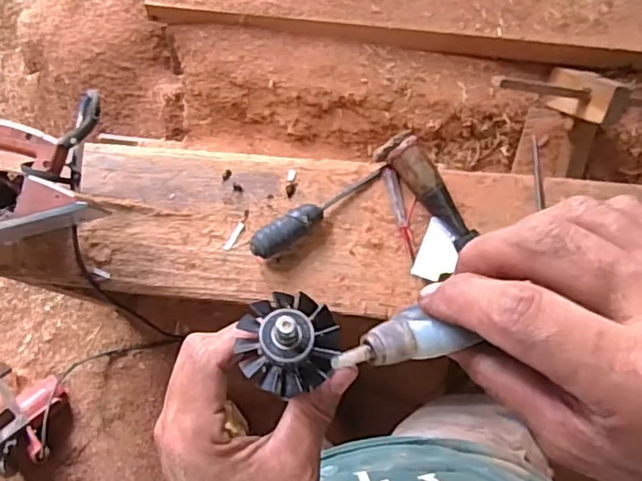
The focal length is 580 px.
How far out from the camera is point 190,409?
278 mm

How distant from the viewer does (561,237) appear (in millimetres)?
214

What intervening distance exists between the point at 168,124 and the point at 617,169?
0.746 m

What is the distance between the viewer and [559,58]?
3.014 feet

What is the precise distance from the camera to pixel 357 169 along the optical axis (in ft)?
2.528

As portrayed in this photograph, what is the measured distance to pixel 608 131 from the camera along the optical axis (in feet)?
3.121

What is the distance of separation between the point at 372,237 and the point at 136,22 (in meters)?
0.645

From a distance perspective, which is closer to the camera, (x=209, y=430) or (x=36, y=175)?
(x=209, y=430)

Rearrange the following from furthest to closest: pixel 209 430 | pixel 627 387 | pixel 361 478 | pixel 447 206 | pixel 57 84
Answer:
pixel 57 84 > pixel 447 206 > pixel 361 478 > pixel 209 430 > pixel 627 387

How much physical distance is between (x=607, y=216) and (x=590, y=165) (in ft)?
2.652

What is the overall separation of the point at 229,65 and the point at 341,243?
38.2cm

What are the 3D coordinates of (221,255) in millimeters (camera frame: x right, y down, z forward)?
(-132, 19, 747)

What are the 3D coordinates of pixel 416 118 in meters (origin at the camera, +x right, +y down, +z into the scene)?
(0.142, -0.187, 0.944)

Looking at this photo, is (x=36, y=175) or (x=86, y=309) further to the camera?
(x=86, y=309)

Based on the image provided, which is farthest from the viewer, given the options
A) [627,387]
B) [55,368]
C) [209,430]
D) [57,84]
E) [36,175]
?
[55,368]

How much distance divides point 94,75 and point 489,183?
0.743m

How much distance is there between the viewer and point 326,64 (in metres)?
0.925

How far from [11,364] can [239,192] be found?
951 millimetres

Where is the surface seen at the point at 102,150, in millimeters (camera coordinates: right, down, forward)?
(-307, -127, 783)

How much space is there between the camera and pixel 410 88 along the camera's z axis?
3.035ft

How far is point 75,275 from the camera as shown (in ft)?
2.461

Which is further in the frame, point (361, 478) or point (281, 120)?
point (281, 120)

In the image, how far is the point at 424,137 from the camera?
958 millimetres
